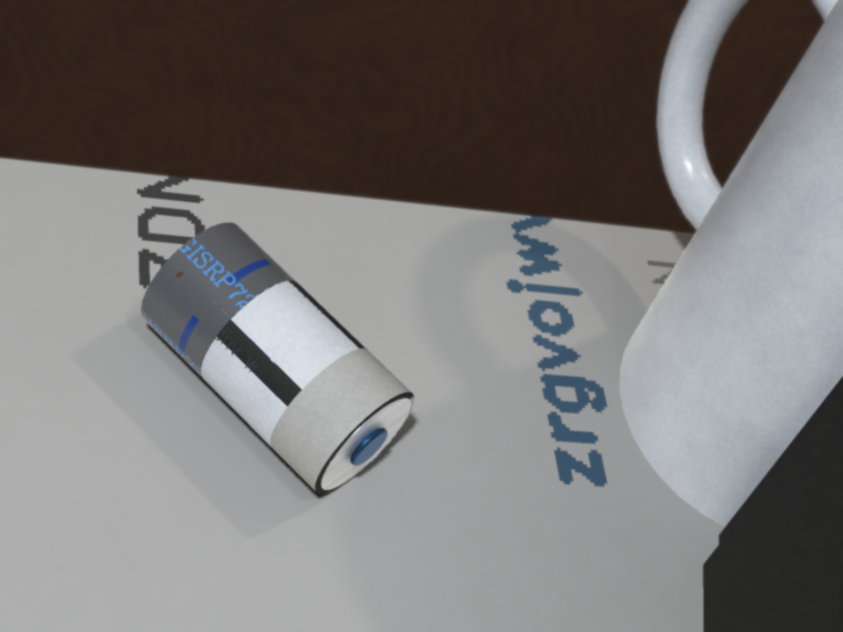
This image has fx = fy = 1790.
Query: Work out how far pixel (399, 548) is from the battery at (276, 355). (Unit: m)
Result: 0.044 metres
Query: Compared with pixel (824, 506), is pixel (536, 28) closer to the camera? Answer yes or no.
Result: no
Query: Tell me the distance from the viewpoint to the battery at (276, 355). (Unit: m)
Result: 0.331 metres
Query: What distance separates pixel (822, 8) from the camera? (Unit: m)
Result: 0.340 metres
Query: Can you estimate how far pixel (824, 506) is from pixel (698, 255)? (Unit: m)
Result: 0.065 metres
